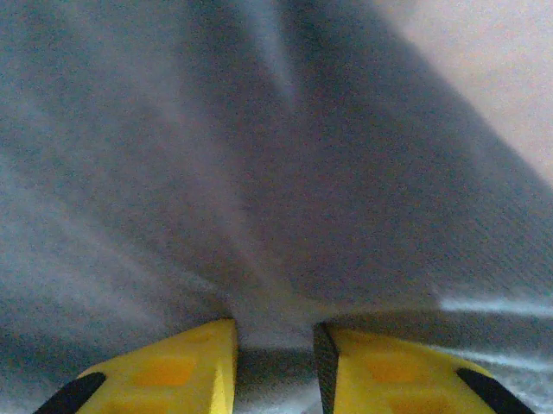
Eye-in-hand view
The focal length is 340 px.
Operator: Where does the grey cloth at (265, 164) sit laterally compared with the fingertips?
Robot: 0.3 centimeters left
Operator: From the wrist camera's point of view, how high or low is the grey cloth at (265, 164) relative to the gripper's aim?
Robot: 5.2 centimeters up
